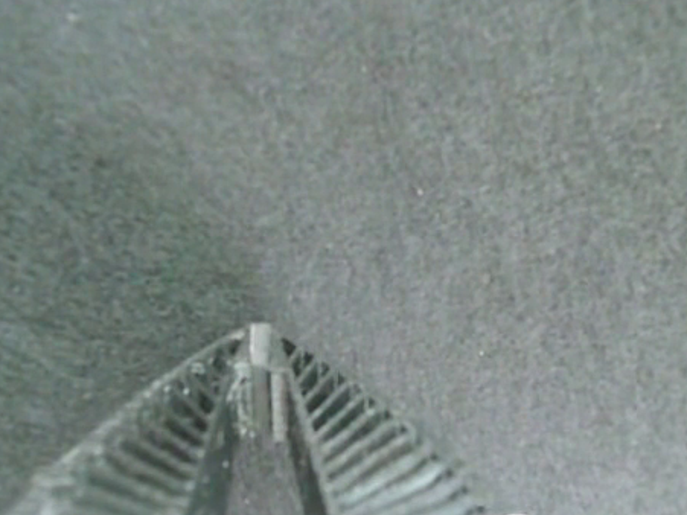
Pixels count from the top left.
The surface at <276, 351> has a depth from the camera of 12.6 cm.
The additional distance from the camera to the surface at <15, 87>, beyond the surface at <111, 499>, is 6.7 cm.
The black cloth-covered table at <544, 125> has a depth from the camera of 16.2 cm.
The depth at the surface at <326, 86> is 15.8 cm.
The distance from the camera to the surface at <623, 122> comes out to 16.2 cm.
The surface at <102, 37> is at a depth of 15.1 cm.
The surface at <317, 159> appears at a camera distance of 16.0 cm.
